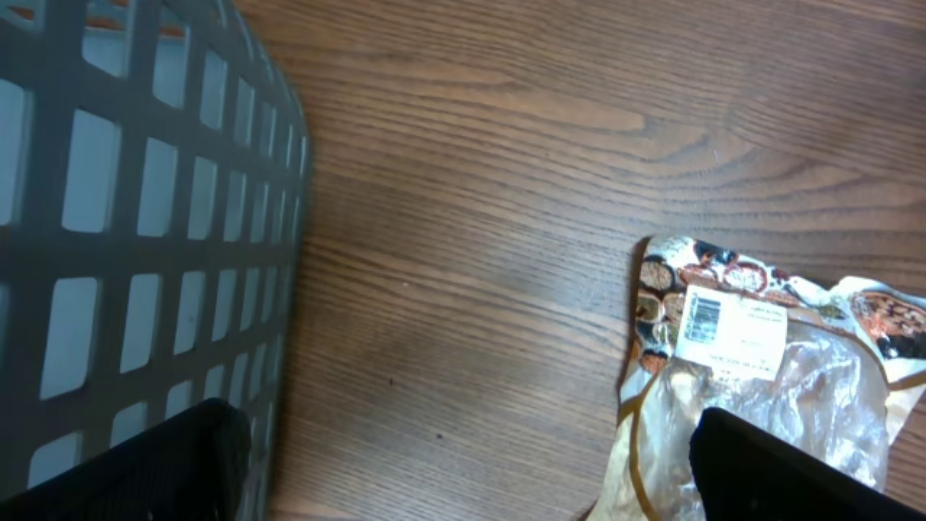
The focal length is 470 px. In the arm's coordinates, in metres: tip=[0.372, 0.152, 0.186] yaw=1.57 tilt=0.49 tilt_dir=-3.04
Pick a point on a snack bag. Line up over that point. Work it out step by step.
Snack bag: pixel (773, 348)
Going straight down, the gripper lands at: (479, 326)
Gap right in the picture ≈ 0.153 m
Gap up in the picture ≈ -0.005 m
Picture right, in the arm's axes = (cos(yaw), sin(yaw)) = (cos(1.57), sin(1.57)) = (0.001, 1.000)
Picture up, in the arm's axes = (-sin(yaw), cos(yaw)) = (-1.000, 0.001)
Move = gap right * picture right + gap up * picture up = 0.153 * (0.001, 1.000) + (-0.005) * (-1.000, 0.001) = (0.005, 0.153) m
New position = tip + move = (0.372, 0.152) + (0.005, 0.153) = (0.377, 0.305) m
Length of the move = sqrt(0.005^2 + 0.153^2) = 0.153 m
Already lined up (within 0.02 m)? 0.153 >= 0.02, so no
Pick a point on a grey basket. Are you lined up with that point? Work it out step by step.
Grey basket: pixel (155, 159)
Going straight down, the gripper lands at: (479, 326)
Gap right in the picture ≈ -0.090 m
Gap up in the picture ≈ 0.063 m
Picture right, in the arm's axes = (cos(yaw), sin(yaw)) = (cos(1.57), sin(1.57)) = (0.001, 1.000)
Picture up, in the arm's axes = (-sin(yaw), cos(yaw)) = (-1.000, 0.001)
Move = gap right * picture right + gap up * picture up = -0.090 * (0.001, 1.000) + 0.063 * (-1.000, 0.001) = (-0.063, -0.090) m
New position = tip + move = (0.372, 0.152) + (-0.063, -0.090) = (0.309, 0.062) m
Length of the move = sqrt((-0.063)^2 + (-0.090)^2) = 0.110 m
Lined up (within 0.02 m)? 0.110 >= 0.02, so no
